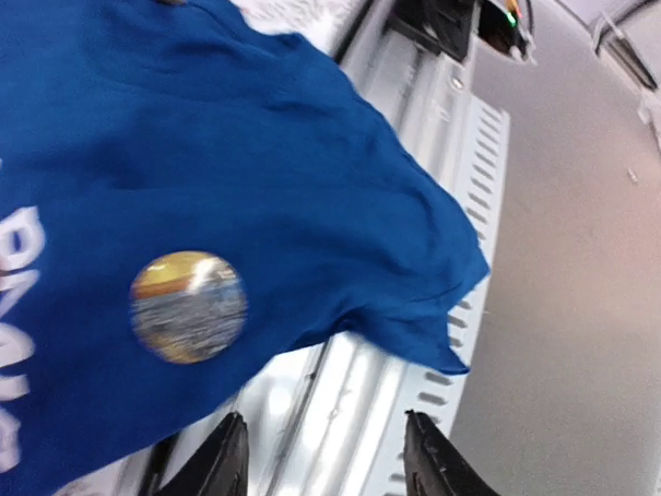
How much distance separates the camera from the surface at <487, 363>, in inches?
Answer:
7.6 inches.
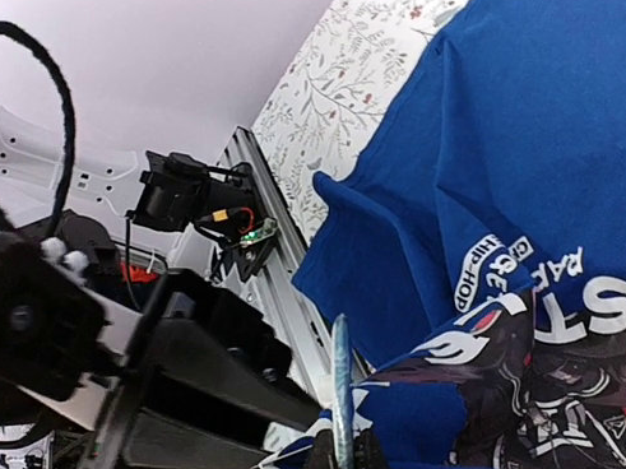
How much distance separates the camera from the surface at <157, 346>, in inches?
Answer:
5.7 inches.
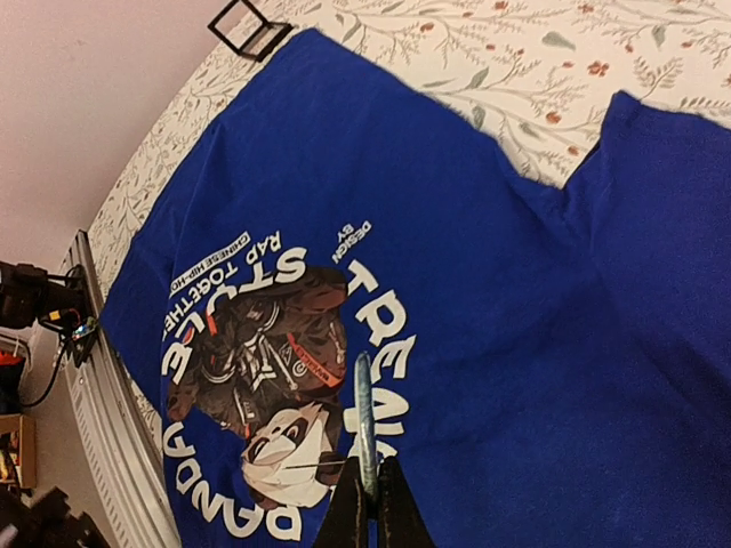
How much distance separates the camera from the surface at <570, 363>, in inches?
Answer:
6.9 inches.
